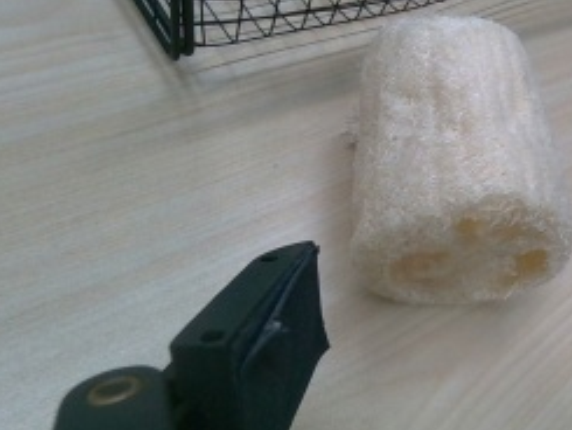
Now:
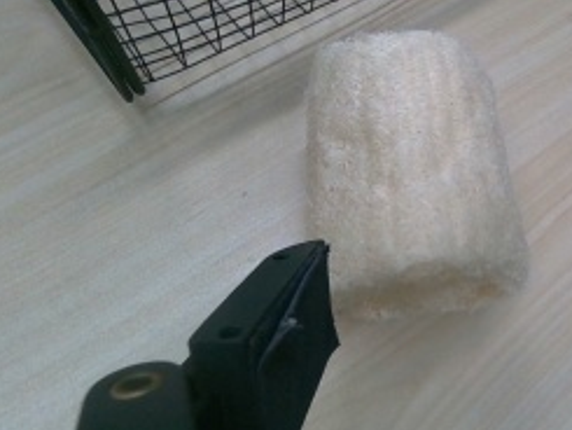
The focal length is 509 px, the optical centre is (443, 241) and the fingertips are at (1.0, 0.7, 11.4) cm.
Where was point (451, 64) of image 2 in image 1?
[511, 47]
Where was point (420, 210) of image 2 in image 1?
[493, 151]
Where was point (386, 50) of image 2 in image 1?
[453, 26]
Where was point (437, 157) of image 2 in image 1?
[504, 115]
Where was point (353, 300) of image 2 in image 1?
[407, 247]
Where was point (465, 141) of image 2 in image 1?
[524, 111]
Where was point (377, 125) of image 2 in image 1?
[446, 81]
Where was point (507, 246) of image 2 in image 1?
[565, 208]
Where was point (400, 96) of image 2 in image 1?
[468, 62]
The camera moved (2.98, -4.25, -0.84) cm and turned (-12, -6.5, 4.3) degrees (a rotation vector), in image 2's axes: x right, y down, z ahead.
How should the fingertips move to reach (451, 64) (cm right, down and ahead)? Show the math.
Match in image 1: (511, 47)
Lens distortion: small
Corrected for the turn = (511, 47) rotated by (12, 6.5, -4.3) degrees = (561, -102)
Shift in y = -102 - 64 = -166 px
Pixels from centre = -102 - 241 = -343 px
Depth = (focal length * move down - pixels from centre * move ahead) / shift = (509 * (-4.25) - (-343) * (-0.84)) / (-166) = (-2163.25 - 288.12) / (-166) = -2451.37 / (-166) = 14.8 cm
Right of the camera = (x - centre x) * depth / focal length = (451 - 443) * 14.8 / 509 = 0.2 cm
Down from the camera = (y - centre y) * depth / focal length = (64 - 241) * 14.8 / 509 = -5.1 cm
Offset = (right, down, depth) - fingertips = (0.2, -5.1, 14.8) - (1.0, 0.7, 11.4) = (-0.8, -5.8, 3.4) cm
Between the fingers? no
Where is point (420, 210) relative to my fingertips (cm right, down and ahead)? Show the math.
Match in image 1: (493, 151)
Lens distortion: small
Corrected for the turn = (493, 151) rotated by (12, 6.5, -4.3) degrees = (546, 26)
Shift in y = 26 - 210 = -184 px
Pixels from centre = 26 - 241 = -215 px
Depth = (focal length * move down - pixels from centre * move ahead) / shift = (509 * (-4.25) - (-215) * (-0.84)) / (-184) = (-2163.25 - 180.6) / (-184) = -2343.85 / (-184) = 12.7 cm
Right of the camera = (x - centre x) * depth / focal length = (420 - 443) * 12.7 / 509 = -0.6 cm
Down from the camera = (y - centre y) * depth / focal length = (210 - 241) * 12.7 / 509 = -0.8 cm
Offset = (right, down, depth) - fingertips = (-0.6, -0.8, 12.7) - (1.0, 0.7, 11.4) = (-1.6, -1.5, 1.3) cm
Between the fingers? no
